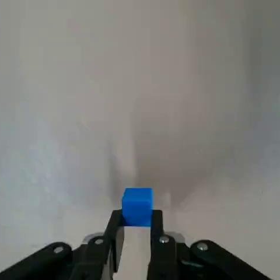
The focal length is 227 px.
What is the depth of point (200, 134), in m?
0.181
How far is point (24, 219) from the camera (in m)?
0.191
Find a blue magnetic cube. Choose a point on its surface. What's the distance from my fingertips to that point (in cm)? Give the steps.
Where the fingertips would meet: at (138, 220), depth ≈ 15.6 cm
Blue magnetic cube: at (137, 204), depth ≈ 14.2 cm
Ahead = object depth - fingertip depth = 14.2 - 15.6 = -1.4 cm
Right of the fingertips ≈ 0.0 cm
Down from the fingertips ≈ -1.5 cm
Total distance = sqrt(ahead^2 + right^2 + down^2) = sqrt((-1.4)^2 + 0.0^2 + (-1.5)^2) = 2.1 cm
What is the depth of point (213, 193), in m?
0.187
